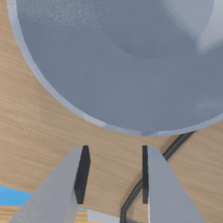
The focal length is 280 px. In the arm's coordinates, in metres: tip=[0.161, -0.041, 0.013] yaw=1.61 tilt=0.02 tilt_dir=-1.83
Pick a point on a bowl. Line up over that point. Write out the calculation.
Bowl: pixel (155, 34)
Going straight down, the gripper lands at: (121, 106)
Offset right in the picture ≈ 0.017 m
Offset up in the picture ≈ 0.043 m
Picture right, in the arm's axes = (cos(yaw), sin(yaw)) = (cos(1.61), sin(1.61)) = (-0.039, 0.999)
Picture up, in the arm's axes = (-sin(yaw), cos(yaw)) = (-0.999, -0.039)
Move = offset right × picture right + offset up × picture up = 0.017 × (-0.039, 0.999) + 0.043 × (-0.999, -0.039) = (-0.044, 0.015) m
New position = tip + move = (0.161, -0.041) + (-0.044, 0.015) = (0.117, -0.026) m
Distance to move = √((-0.044)² + 0.015²) = 0.046 m
Already lined up (within 0.02 m)? 0.046 ≥ 0.02, so no
